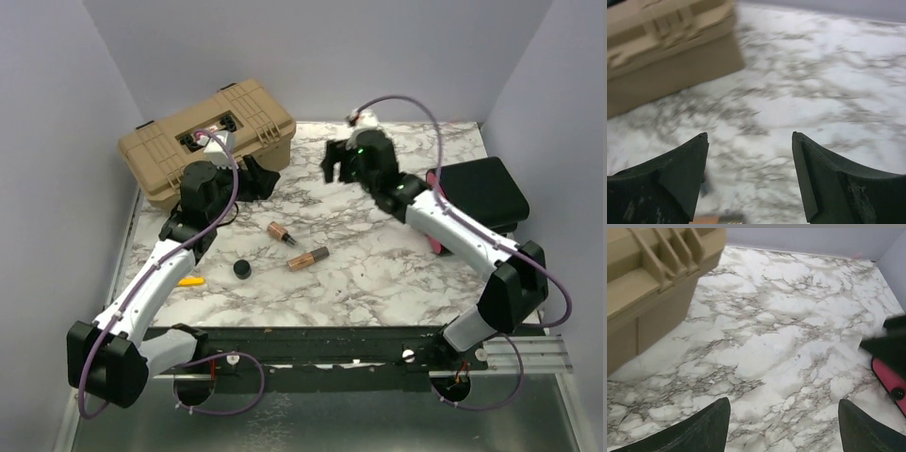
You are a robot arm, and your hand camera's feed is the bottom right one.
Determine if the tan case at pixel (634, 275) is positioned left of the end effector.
yes
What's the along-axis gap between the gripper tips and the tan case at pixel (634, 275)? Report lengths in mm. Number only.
128
